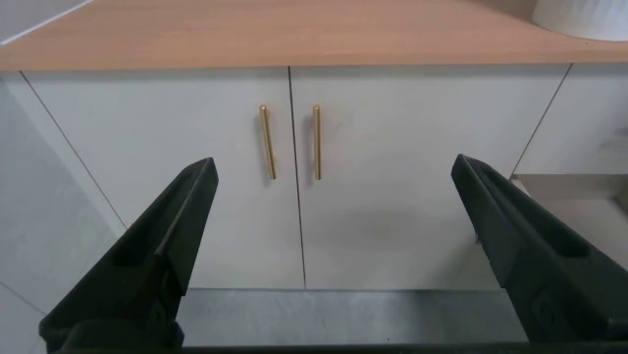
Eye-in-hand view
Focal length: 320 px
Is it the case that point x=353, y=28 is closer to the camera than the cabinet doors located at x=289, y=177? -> Yes
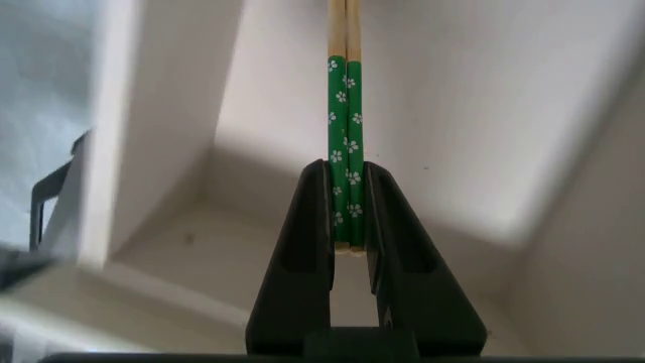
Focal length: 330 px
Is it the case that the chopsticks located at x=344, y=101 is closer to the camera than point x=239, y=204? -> Yes
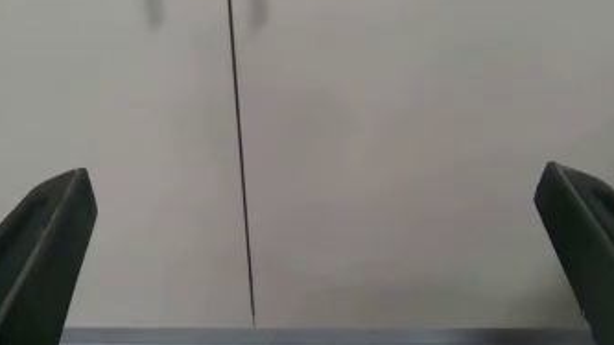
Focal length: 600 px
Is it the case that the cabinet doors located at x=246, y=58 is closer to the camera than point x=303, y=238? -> Yes
